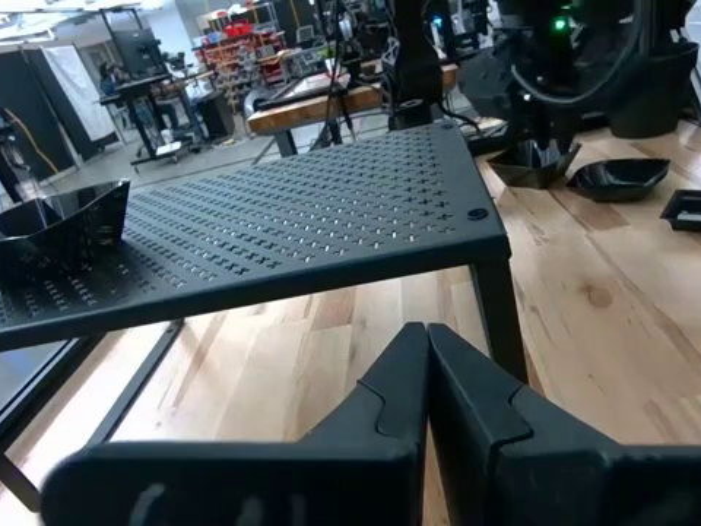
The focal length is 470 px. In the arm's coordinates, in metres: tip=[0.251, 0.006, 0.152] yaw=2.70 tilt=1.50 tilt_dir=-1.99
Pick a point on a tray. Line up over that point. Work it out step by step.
Tray: pixel (53, 234)
Spot straight below the gripper: below the image
Gap right in the image: about -0.194 m
Gap up in the image: about 0.147 m
Image right, in the arm's axes = (cos(yaw), sin(yaw)) = (cos(2.70), sin(2.70)) = (-0.904, 0.427)
Image up, in the arm's axes = (-sin(yaw), cos(yaw)) = (-0.427, -0.904)
Move = gap right * image right + gap up * image up = -0.194 * (-0.904, 0.427) + 0.147 * (-0.427, -0.904) = (0.113, -0.216) m
Goal = tip + move = (0.251, 0.006) + (0.113, -0.216) = (0.364, -0.210) m
Distance to move = sqrt(0.113^2 + (-0.216)^2) = 0.244 m
Lined up before moving (within 0.02 m)? 0.244 >= 0.02, so no
